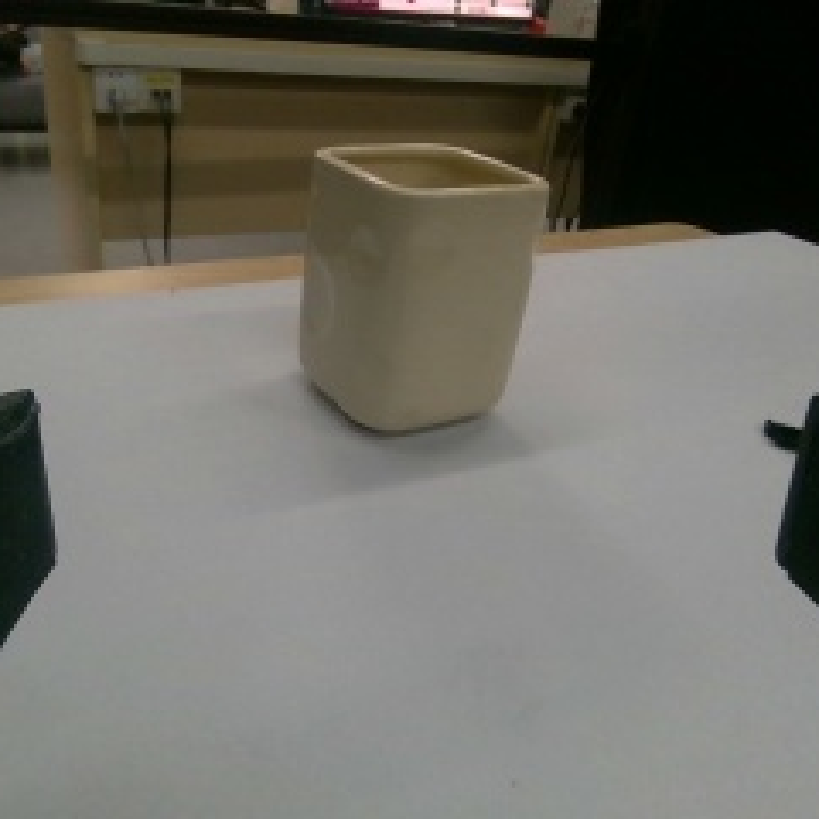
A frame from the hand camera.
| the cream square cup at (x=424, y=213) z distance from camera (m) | 0.27 |
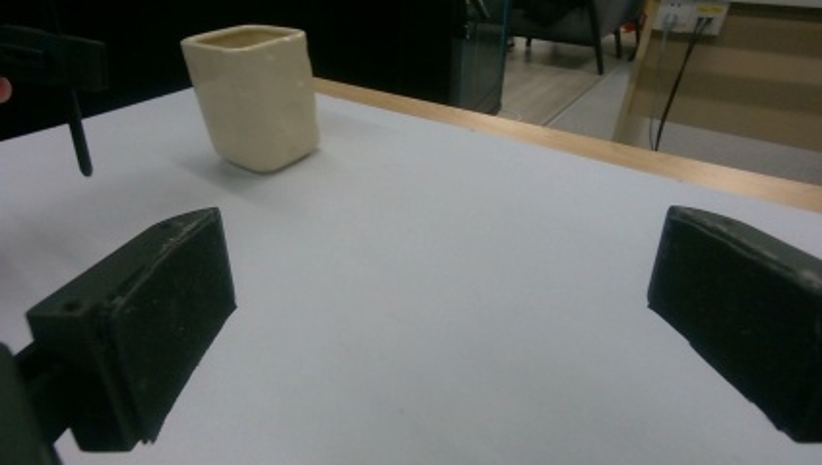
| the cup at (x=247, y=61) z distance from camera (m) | 0.32 |
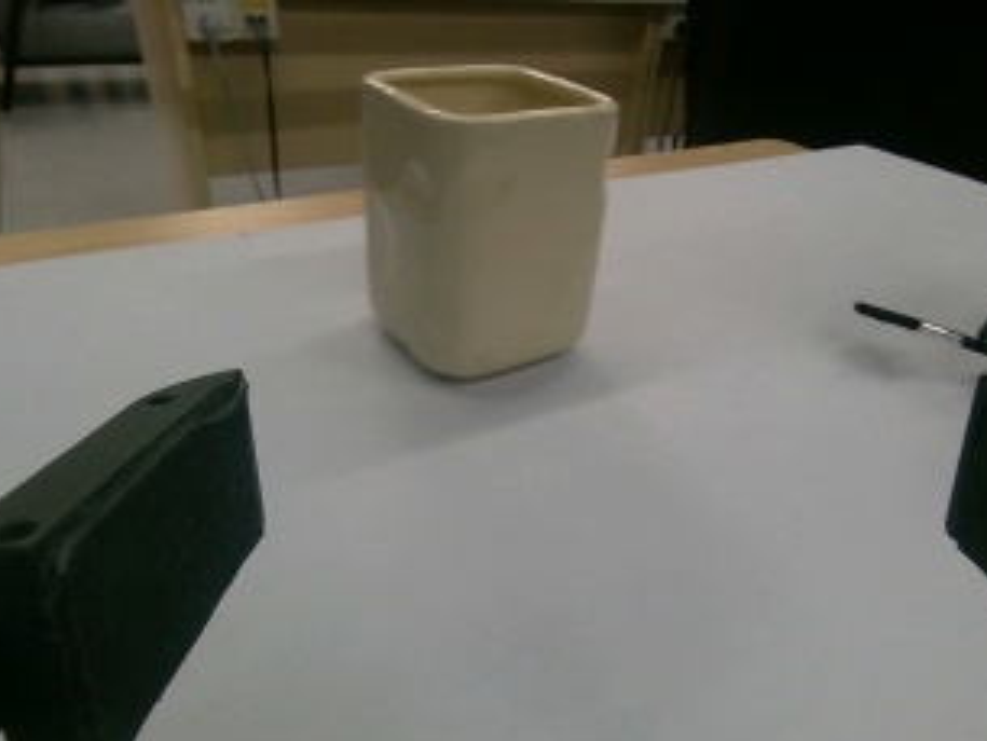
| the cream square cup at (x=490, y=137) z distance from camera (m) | 0.23 |
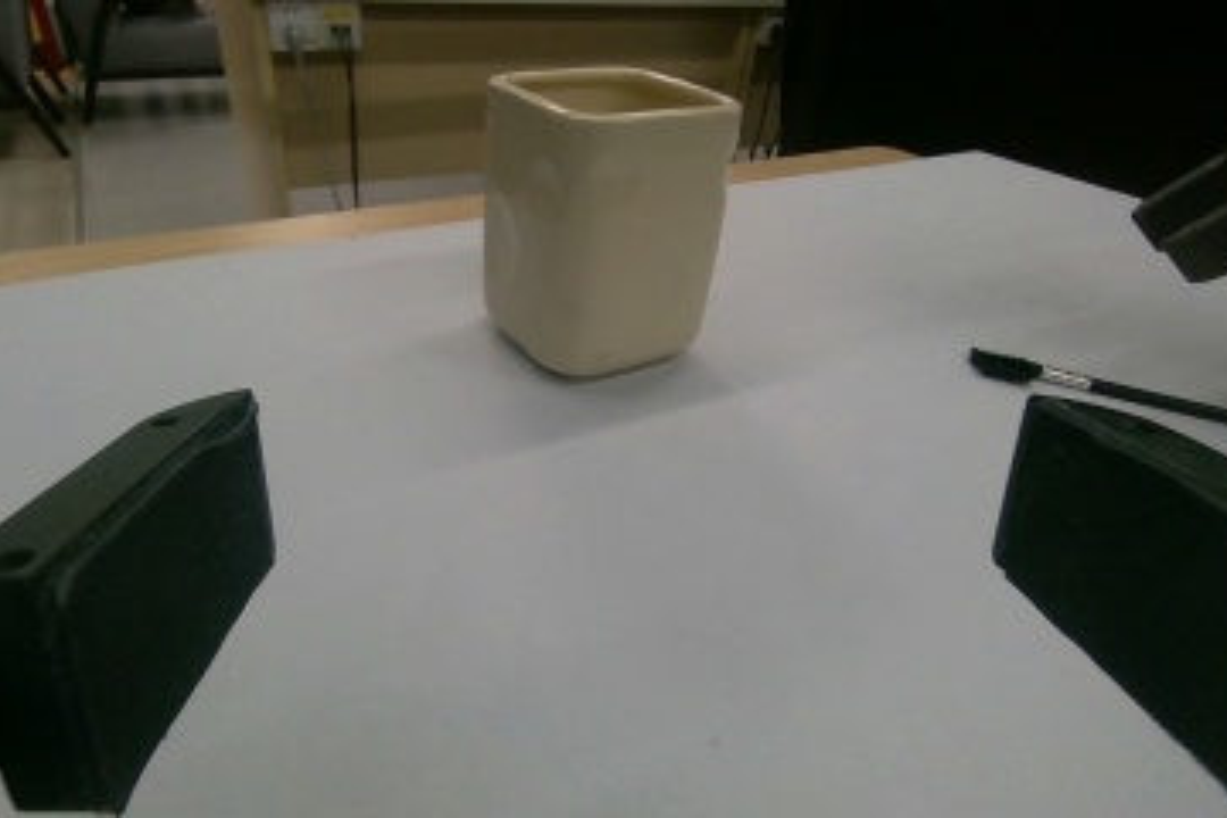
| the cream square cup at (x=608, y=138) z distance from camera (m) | 0.25 |
